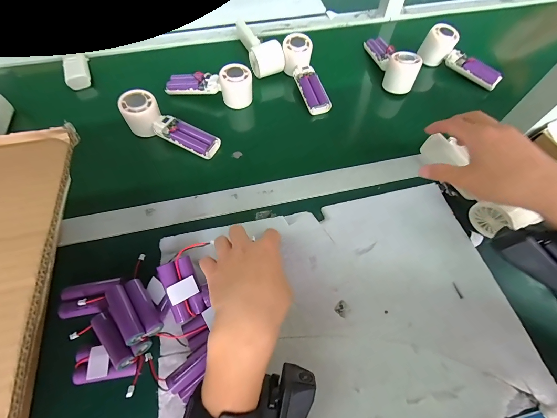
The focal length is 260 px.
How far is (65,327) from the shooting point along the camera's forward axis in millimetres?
301

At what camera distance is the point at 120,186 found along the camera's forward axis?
0.395 m

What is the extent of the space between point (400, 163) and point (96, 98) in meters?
0.594

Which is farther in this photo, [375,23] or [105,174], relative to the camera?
[375,23]

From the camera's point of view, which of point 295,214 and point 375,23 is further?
point 375,23

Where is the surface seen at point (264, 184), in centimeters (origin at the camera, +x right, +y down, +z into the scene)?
(-2.1, -3.8, 40.2)

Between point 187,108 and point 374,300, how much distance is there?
47.5cm

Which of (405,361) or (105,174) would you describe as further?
(105,174)

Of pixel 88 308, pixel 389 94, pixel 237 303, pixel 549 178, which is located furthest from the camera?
pixel 389 94

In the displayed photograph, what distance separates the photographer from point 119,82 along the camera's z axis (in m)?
0.554

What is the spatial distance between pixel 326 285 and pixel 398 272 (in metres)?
0.095

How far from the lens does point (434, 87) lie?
57.7 cm

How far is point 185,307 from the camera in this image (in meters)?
0.288

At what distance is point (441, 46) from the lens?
1.688 ft

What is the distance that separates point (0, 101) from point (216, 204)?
431 millimetres

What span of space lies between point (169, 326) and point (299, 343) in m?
0.149

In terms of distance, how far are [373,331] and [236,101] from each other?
42.0cm

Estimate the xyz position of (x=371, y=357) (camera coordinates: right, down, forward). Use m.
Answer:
(0.103, 0.163, 0.287)

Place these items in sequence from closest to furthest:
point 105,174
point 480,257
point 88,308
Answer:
point 88,308
point 480,257
point 105,174

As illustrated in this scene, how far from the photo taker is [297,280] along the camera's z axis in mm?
323

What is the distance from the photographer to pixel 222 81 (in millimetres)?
450

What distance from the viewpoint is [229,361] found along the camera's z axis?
18.8cm

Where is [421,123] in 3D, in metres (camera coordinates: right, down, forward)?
(0.343, -0.205, 0.624)
